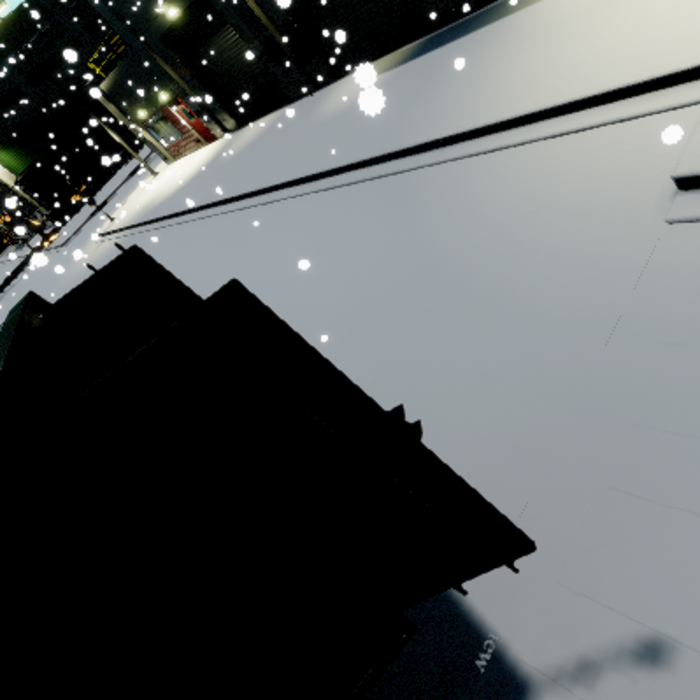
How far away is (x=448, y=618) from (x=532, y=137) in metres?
6.88

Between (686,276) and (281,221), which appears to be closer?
(686,276)

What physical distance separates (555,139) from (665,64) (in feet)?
5.46

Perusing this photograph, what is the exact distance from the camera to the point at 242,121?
1016 inches

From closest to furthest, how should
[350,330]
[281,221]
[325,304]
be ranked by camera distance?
[350,330] → [325,304] → [281,221]

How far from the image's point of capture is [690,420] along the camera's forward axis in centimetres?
405

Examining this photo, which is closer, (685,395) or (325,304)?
(685,395)

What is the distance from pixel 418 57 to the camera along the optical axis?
14.4 meters

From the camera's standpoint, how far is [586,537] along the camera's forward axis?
4.07m

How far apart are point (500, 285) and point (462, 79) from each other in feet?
21.5

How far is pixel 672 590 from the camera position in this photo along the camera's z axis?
3.45 meters

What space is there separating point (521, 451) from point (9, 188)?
216ft

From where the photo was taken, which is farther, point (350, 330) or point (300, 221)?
point (300, 221)

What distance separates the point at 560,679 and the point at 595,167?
5843 millimetres

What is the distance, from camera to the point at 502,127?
895cm

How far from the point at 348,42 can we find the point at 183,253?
8.48 meters

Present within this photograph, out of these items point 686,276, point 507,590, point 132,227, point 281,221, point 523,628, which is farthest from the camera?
point 132,227

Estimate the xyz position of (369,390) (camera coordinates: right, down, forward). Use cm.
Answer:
(29, 51, 717)

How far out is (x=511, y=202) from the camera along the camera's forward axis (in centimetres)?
766

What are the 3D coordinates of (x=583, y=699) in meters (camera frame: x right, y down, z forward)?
(1.51, 2.24, 3.44)

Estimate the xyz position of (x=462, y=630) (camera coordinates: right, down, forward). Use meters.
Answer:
(0.90, 2.19, 4.30)

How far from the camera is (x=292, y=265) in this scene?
11701mm

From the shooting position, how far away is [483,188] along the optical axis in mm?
8450
